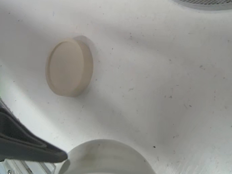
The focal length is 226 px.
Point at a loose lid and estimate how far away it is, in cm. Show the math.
Position in the image: (71, 67)
Edge pixels: (69, 38), (69, 97)
Size in the image = 97 - 38 = 59 px
Real size ≈ 7.9 cm
Depth = focal length * real size / size in the image = 226 * 7.9 / 59 = 30.3 cm
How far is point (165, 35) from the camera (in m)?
0.259
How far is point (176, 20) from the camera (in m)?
0.253
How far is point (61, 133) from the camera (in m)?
0.335
